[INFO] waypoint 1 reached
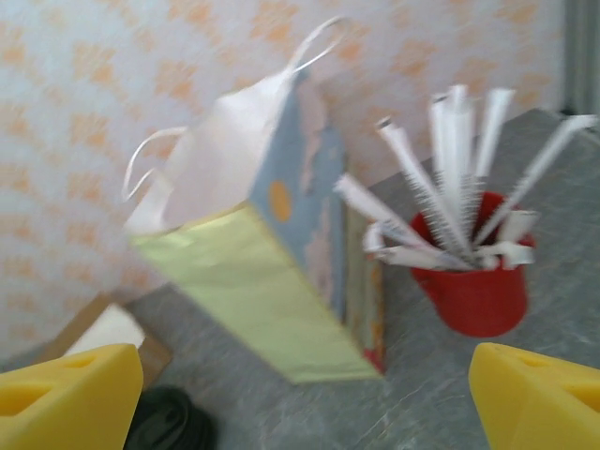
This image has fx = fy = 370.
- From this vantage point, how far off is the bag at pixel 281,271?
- Somewhere near 26.1 centimetres.
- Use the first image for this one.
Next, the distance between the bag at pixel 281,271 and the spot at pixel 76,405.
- Straight line: 19.4 centimetres.
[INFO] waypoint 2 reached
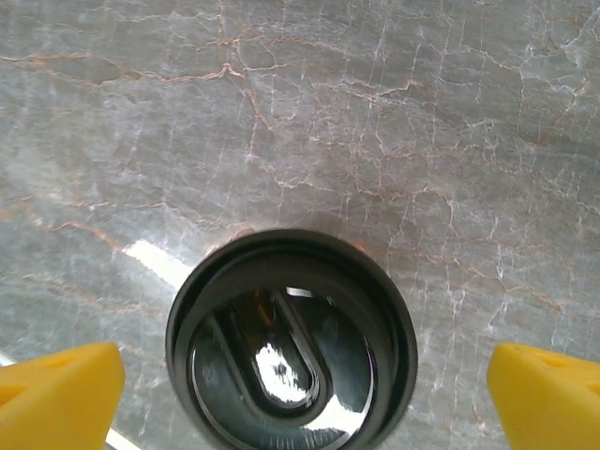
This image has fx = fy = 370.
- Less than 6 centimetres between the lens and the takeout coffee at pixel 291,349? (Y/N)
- N
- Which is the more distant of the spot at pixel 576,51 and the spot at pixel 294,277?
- Probably the spot at pixel 576,51.
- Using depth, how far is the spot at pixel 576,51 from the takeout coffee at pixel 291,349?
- 21.0 centimetres
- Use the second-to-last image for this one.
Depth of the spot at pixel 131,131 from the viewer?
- The camera is 50.1 centimetres from the spot at pixel 131,131.
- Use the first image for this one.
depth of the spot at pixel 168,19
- About 42.3 centimetres.
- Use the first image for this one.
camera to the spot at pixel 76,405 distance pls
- 6.9 centimetres or so.
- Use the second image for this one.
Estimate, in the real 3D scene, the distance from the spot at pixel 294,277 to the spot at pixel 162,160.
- The distance is about 15.1 centimetres.
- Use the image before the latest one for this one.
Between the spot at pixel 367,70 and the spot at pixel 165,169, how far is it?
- About 31.0 centimetres, straight-line.
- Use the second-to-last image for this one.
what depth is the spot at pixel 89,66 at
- Roughly 44.4 centimetres from the viewpoint.
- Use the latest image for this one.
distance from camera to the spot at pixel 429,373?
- It's 21.4 centimetres away.
